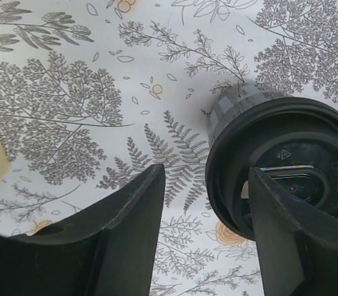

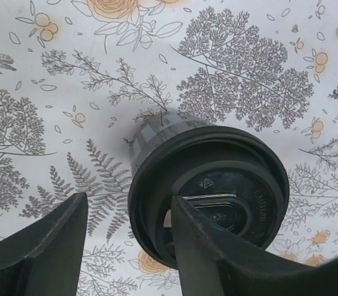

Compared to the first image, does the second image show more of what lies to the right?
yes
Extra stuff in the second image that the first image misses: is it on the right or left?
right
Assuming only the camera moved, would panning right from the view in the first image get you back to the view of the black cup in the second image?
yes
